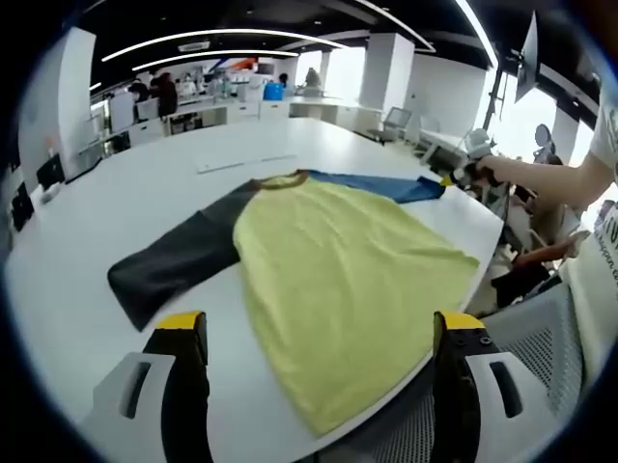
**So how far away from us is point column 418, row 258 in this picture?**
30.6 centimeters.

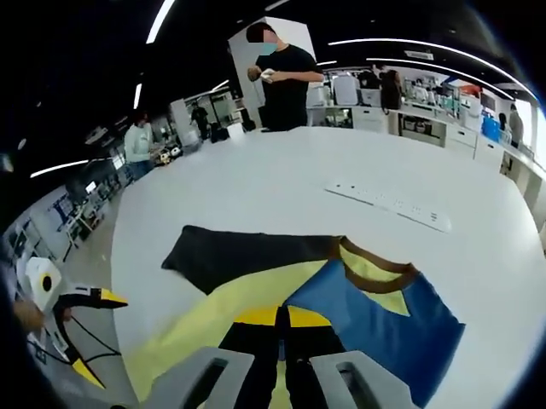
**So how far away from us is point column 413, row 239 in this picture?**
24.2 centimeters.

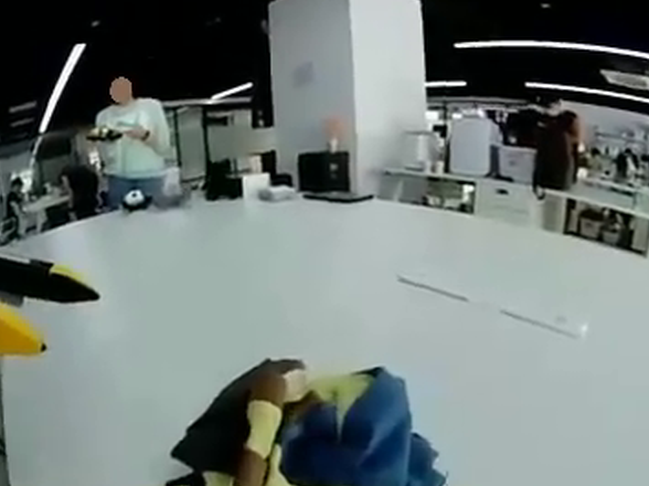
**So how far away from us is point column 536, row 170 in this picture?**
209.9 centimeters.

